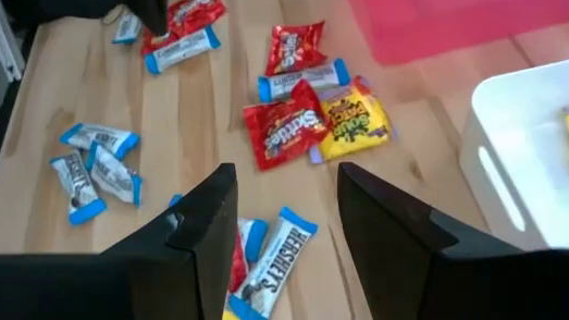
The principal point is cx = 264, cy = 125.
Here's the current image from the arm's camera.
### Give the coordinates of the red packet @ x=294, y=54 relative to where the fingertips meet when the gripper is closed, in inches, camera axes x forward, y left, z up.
10.7, -1.0, 3.6

